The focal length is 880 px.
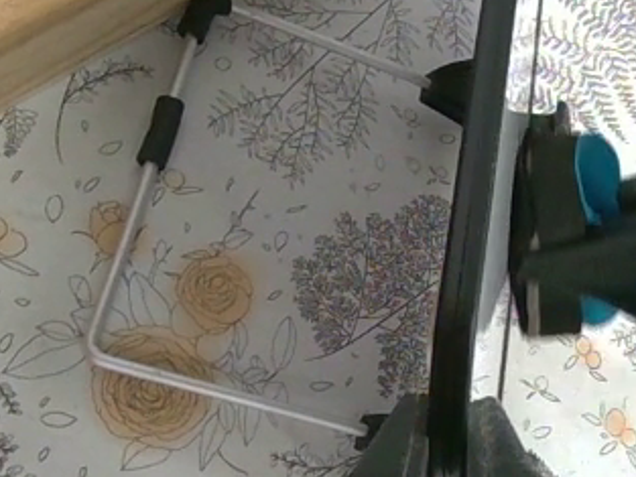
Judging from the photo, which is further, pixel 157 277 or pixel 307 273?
pixel 307 273

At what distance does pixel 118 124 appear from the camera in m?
0.326

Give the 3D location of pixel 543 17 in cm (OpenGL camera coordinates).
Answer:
(11.5, 11.2, -43.8)

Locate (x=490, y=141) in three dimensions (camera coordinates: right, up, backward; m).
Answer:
(0.026, 0.015, -0.129)

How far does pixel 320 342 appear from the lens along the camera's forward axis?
325 millimetres

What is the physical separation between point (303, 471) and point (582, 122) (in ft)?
0.745

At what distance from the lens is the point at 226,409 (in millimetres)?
303

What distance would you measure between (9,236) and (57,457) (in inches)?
2.85

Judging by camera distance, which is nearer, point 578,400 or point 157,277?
point 157,277

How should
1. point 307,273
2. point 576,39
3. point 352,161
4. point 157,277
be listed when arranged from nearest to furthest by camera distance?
1. point 157,277
2. point 307,273
3. point 352,161
4. point 576,39

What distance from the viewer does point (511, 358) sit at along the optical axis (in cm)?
35.5

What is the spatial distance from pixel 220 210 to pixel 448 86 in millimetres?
121

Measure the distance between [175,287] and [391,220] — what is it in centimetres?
9.3

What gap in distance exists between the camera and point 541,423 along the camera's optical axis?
350 millimetres

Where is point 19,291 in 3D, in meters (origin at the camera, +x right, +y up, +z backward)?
(-0.092, -0.017, -0.292)

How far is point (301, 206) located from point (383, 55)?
0.087 metres

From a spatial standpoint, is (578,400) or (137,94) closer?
(137,94)

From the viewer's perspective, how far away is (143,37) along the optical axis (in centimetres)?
34.1

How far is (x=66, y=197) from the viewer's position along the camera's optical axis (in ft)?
1.015

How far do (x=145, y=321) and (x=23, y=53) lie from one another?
0.298ft

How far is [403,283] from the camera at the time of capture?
347 mm

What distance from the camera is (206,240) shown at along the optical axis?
0.323m

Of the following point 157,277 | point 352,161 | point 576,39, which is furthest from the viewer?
point 576,39
